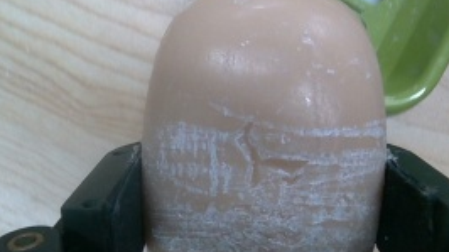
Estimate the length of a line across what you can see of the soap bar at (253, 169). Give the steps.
True size ≈ 5.0 cm
Endpoints: (144, 169), (384, 169)
Size in the image = 384 − 144 = 240 px
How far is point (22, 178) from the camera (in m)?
0.17
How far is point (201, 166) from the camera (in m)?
0.07
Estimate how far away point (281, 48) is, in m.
0.07
